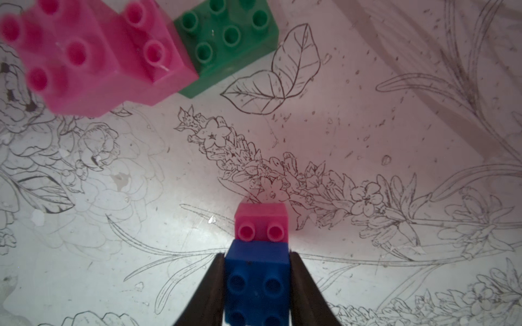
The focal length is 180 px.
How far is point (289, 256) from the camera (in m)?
0.089
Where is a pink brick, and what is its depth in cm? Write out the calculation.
Location: (261, 220)
Edges: (234, 222), (288, 222)
Apparent size = 288 - 234 = 54 px
Physical size ≈ 3.0 cm
Distance = focal length · physical size / apparent size = 180 · 3.0 / 54 = 10.0 cm
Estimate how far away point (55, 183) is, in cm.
13.2
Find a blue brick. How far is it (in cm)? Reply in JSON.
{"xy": [257, 281], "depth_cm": 8.4}
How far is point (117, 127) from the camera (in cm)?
12.5
